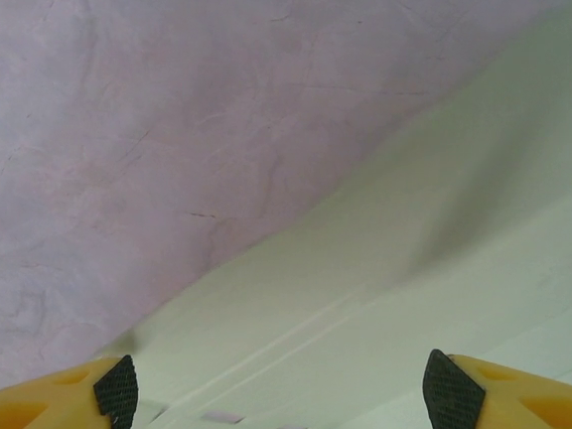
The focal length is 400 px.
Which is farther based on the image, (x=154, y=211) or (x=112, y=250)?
(x=112, y=250)

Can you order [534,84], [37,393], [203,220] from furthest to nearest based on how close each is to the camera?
[203,220], [534,84], [37,393]

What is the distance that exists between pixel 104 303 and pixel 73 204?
85 millimetres

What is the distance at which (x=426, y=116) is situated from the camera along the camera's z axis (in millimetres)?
186

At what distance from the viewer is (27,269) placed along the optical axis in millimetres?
329

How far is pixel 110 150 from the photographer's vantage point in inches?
9.97

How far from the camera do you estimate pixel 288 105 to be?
205 millimetres

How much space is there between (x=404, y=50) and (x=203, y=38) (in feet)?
0.33

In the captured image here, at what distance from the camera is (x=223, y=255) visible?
10.01 inches

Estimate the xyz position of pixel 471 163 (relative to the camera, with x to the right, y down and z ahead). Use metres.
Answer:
(0.085, -0.023, 0.183)

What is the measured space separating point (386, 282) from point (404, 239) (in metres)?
0.02

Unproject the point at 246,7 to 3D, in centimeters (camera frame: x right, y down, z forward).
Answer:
(-2.0, -10.1, 19.5)

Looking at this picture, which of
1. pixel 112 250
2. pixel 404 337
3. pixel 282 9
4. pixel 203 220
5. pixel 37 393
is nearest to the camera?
pixel 37 393

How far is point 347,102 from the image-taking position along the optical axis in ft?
0.64

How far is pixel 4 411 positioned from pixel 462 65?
0.19 meters

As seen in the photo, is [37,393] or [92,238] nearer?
[37,393]

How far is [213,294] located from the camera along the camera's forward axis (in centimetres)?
26.3

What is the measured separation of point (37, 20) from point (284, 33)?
15.7cm

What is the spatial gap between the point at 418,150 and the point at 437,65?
3.8 centimetres

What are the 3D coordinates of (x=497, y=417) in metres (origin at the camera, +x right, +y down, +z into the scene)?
(0.034, 0.033, 0.064)

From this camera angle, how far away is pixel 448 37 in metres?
0.17

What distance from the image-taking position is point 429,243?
0.20 m

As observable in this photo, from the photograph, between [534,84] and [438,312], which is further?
[438,312]
